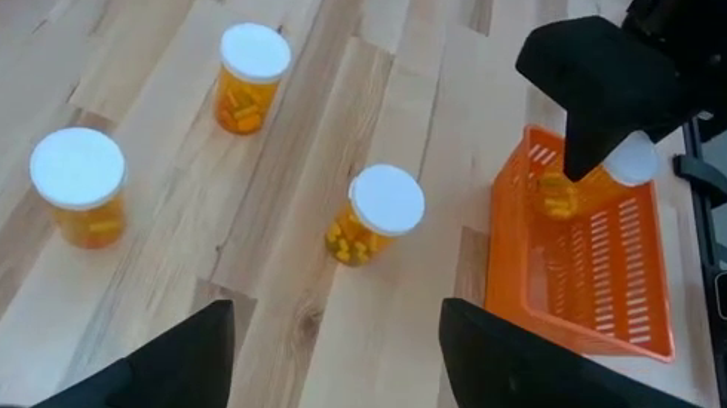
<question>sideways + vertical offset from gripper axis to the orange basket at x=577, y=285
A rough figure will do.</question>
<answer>It's 0.21 m right and 0.11 m down.</answer>
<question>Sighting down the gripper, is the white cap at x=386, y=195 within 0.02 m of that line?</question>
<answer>No.</answer>
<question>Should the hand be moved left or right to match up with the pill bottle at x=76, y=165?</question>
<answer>Left, no doubt.</answer>
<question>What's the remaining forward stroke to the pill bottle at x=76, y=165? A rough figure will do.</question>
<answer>The pill bottle at x=76, y=165: 0.14 m.</answer>
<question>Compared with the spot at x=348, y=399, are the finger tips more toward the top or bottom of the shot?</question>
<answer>The finger tips are closer to the top edge than the spot at x=348, y=399.</answer>
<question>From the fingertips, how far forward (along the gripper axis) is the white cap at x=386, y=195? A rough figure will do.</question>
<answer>0.18 m more.</answer>
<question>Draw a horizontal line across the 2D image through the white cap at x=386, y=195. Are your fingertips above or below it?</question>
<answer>The fingertips appear below the white cap at x=386, y=195 in the 2D image.</answer>
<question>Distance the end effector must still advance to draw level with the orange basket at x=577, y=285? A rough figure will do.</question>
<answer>Roughly 0.25 m ahead of the tips.</answer>
